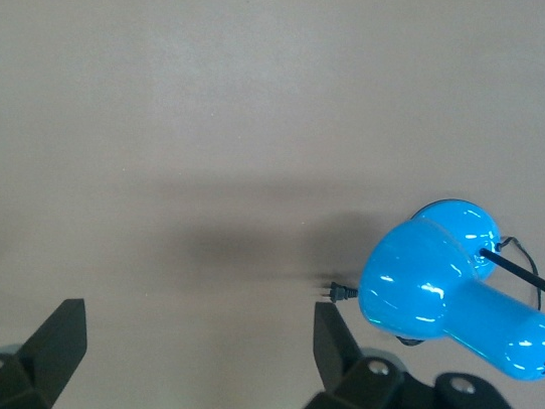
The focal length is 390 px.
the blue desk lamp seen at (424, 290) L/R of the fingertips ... Right
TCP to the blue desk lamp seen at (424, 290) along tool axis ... 15.7cm
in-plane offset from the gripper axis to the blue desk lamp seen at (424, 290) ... Right 17.8cm and down 6.2cm
